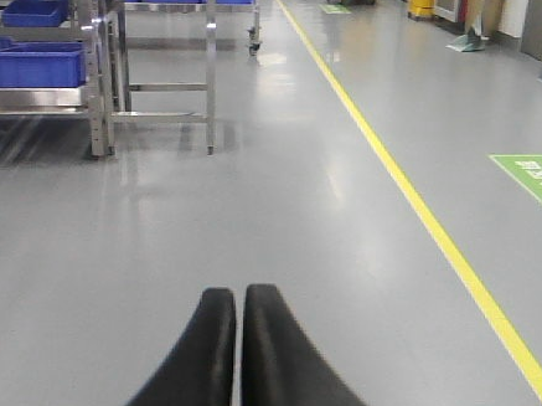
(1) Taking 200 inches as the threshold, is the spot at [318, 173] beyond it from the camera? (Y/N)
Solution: N
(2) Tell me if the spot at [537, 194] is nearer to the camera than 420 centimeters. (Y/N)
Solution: Y
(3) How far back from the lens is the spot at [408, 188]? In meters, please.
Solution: 2.585 meters
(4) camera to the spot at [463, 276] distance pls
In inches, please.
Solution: 77.4 inches
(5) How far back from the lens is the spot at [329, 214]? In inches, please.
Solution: 91.8 inches
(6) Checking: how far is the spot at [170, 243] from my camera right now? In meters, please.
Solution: 2.092 meters
